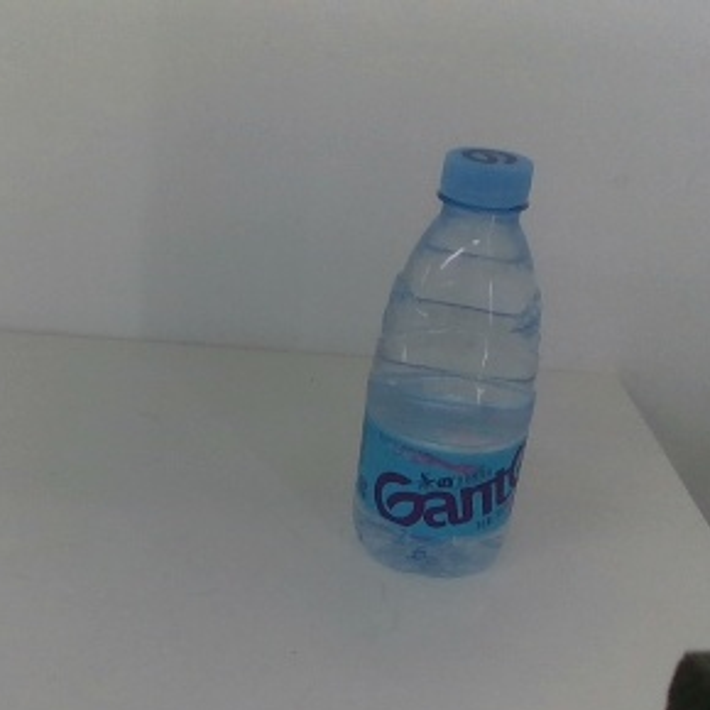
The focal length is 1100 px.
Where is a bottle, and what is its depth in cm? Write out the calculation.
Location: (451, 378)
Endpoints: (416, 572), (498, 149)
Span in the image = √((498 - 416)² + (572 - 149)²) = 431 px
True span ≈ 16.4 cm
Distance from the camera = focal length × true span / span in the image = 1100 × 16.4 / 431 = 41.9 cm
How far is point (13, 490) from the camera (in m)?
0.480
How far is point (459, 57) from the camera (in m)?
0.554
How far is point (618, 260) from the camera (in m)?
0.603
